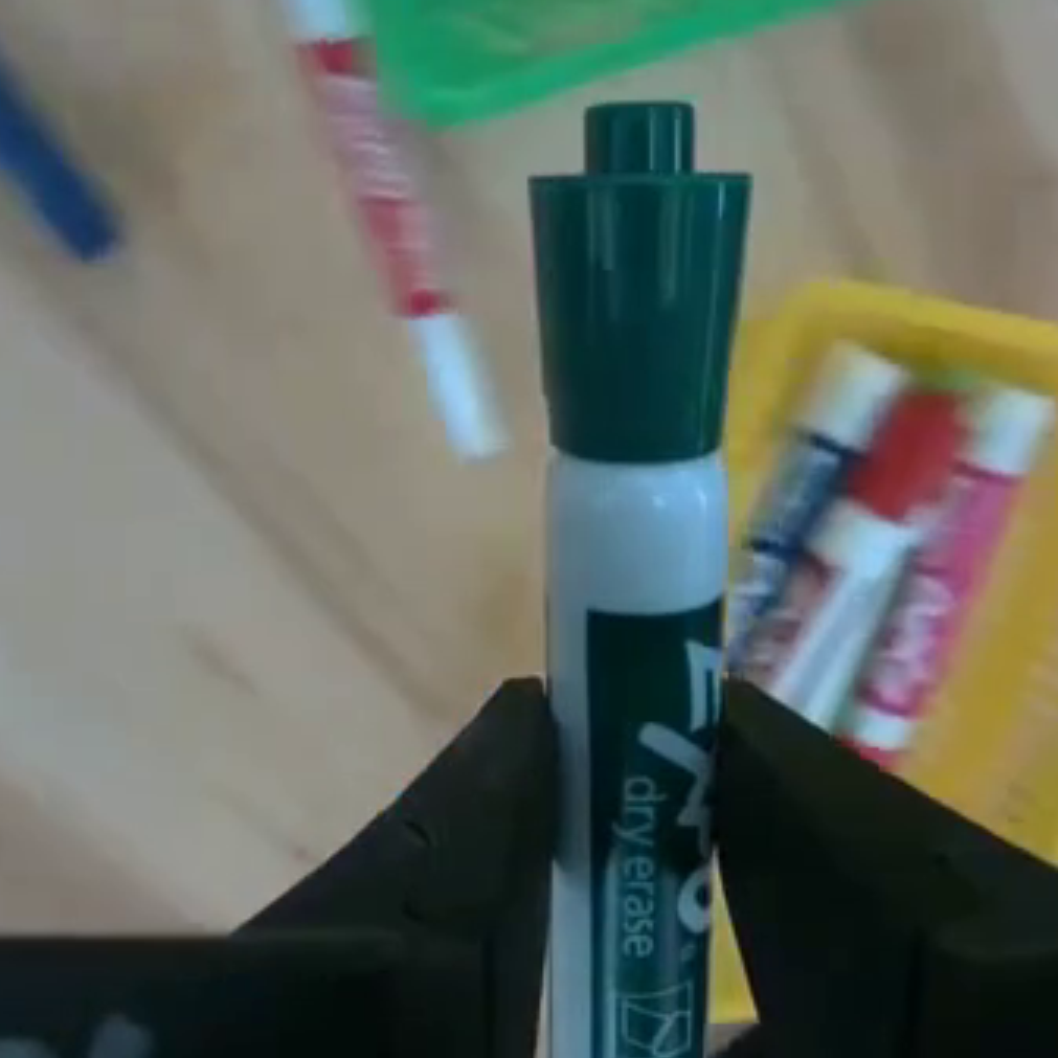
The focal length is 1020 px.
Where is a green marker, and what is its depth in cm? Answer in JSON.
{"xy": [635, 221], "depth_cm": 7.7}
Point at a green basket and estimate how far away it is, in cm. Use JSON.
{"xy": [497, 36], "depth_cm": 13.4}
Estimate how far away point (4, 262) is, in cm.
17.2
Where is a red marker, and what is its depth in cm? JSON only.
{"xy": [328, 32], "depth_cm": 16.3}
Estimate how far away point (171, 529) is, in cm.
19.9
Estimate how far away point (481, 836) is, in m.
0.070
